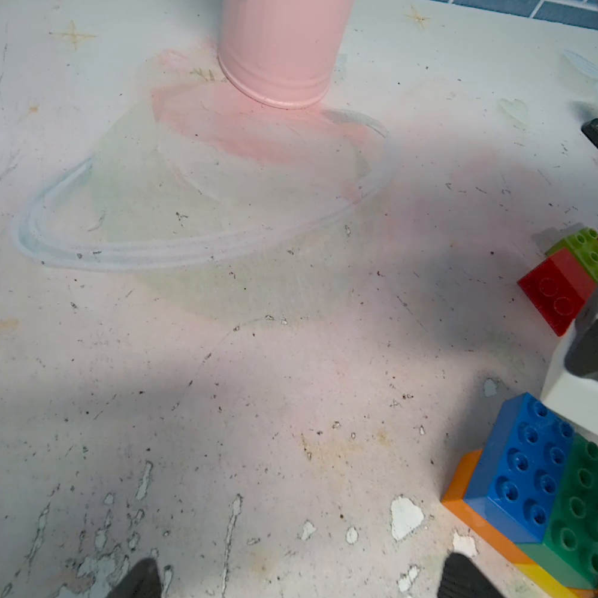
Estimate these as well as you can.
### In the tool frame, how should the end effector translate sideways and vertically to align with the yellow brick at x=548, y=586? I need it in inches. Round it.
5 in to the right, 5 in down

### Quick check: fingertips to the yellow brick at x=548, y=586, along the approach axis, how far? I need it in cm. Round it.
7 cm

